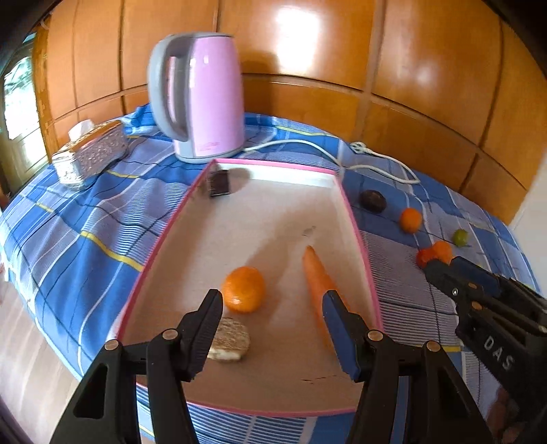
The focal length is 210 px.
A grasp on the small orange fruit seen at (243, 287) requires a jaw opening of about 0.033 m.
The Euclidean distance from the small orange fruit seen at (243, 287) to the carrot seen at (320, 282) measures 0.062 m.
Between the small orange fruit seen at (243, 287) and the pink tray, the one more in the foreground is the small orange fruit.
